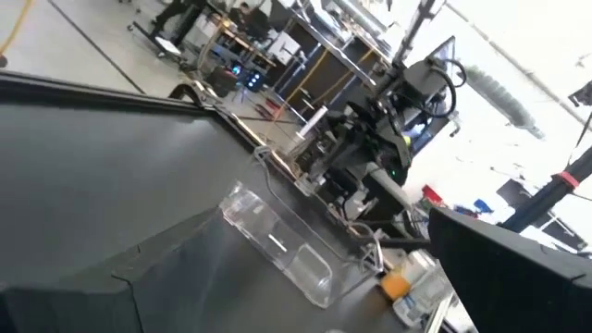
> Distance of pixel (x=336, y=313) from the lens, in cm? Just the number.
43.7
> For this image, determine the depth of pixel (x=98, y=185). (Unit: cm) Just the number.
29.7
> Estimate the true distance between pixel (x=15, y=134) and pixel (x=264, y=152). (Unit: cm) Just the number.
31.6
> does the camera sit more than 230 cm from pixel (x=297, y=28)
Yes
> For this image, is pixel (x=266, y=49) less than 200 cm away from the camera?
No
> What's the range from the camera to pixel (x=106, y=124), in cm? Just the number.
38.7
